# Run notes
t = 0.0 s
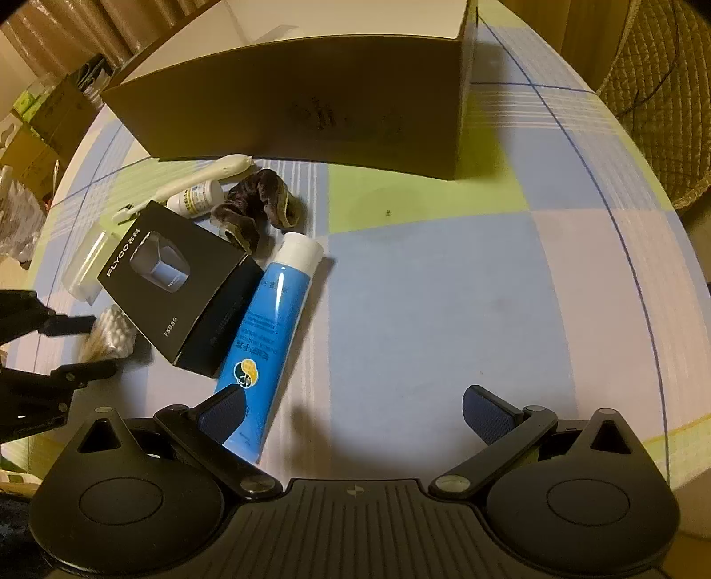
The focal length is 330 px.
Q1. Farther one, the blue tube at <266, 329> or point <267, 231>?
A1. The more distant is point <267, 231>.

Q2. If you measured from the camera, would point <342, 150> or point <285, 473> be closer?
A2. Point <285, 473> is closer to the camera.

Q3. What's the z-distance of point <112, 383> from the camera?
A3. I'd say 22.3 cm.

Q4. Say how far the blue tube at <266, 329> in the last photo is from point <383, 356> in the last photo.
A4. Just about 7.0 cm.

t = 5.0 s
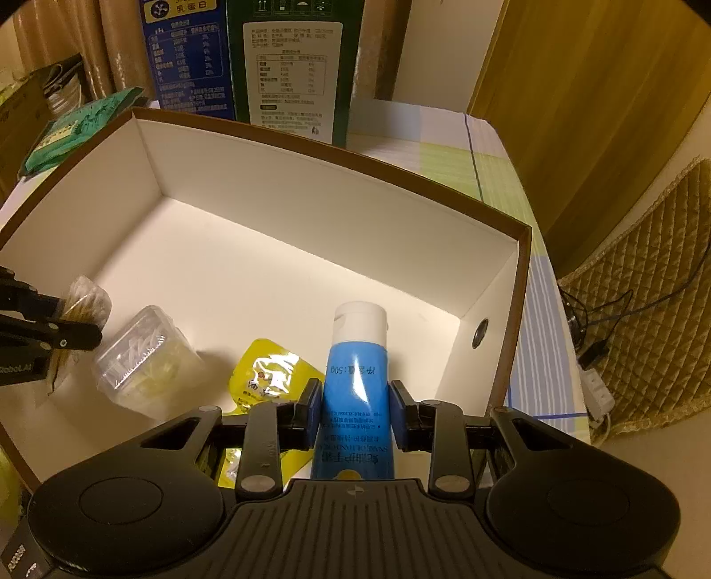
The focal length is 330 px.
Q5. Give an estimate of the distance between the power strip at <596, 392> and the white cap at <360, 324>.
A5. 64.7 cm or so.

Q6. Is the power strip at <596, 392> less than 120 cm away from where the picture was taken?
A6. yes

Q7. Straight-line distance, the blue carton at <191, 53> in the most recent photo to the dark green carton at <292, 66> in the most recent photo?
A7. Just about 10.6 cm.

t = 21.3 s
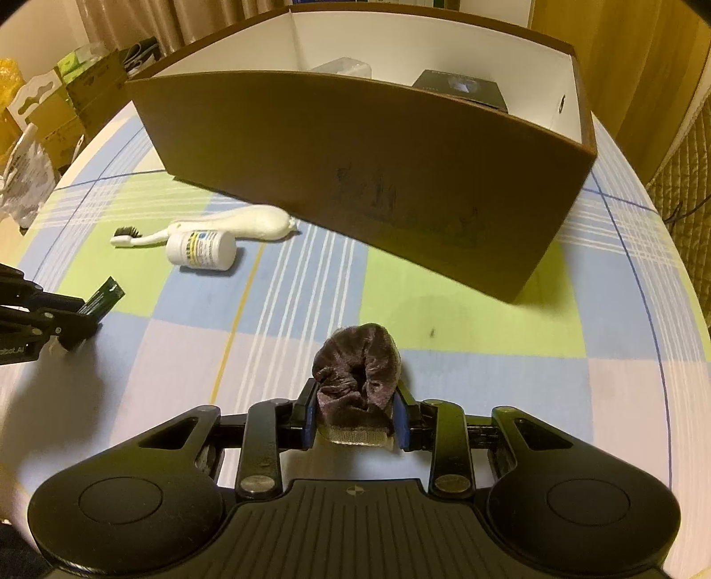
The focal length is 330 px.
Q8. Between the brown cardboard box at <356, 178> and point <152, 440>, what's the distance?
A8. Roughly 15.9 cm in a straight line.

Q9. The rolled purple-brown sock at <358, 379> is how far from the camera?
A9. The depth is 11.6 cm.

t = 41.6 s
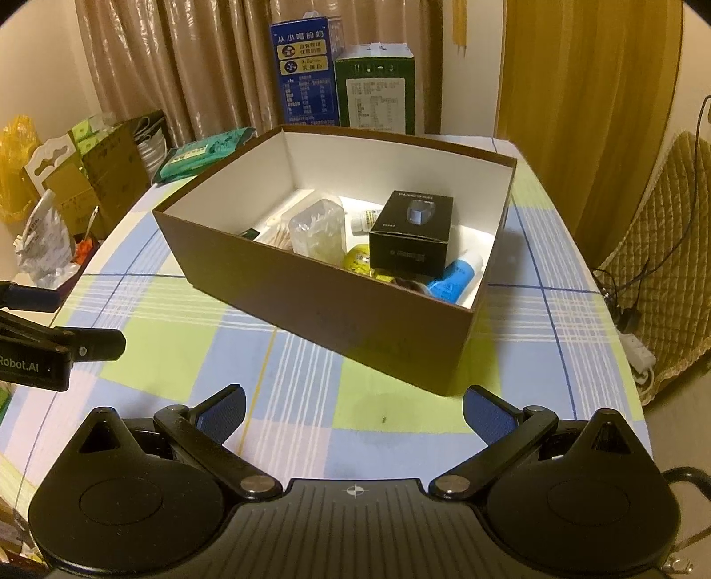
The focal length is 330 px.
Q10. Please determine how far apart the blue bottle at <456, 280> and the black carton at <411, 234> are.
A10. It's about 6.7 cm.

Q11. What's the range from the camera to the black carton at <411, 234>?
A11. The camera is 31.2 cm from the black carton at <411, 234>.

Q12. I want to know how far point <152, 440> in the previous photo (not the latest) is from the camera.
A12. 6.7 cm, roughly.

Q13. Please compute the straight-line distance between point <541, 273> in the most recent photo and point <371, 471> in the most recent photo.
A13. 30.0 cm or so.

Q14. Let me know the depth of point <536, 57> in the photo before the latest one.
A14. 21.4 cm.

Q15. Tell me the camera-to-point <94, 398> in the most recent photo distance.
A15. Close to 29.3 cm.

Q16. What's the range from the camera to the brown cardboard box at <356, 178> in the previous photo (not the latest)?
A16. 17.4 cm, roughly.

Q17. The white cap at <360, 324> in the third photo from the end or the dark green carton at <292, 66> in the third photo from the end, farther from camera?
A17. The dark green carton.

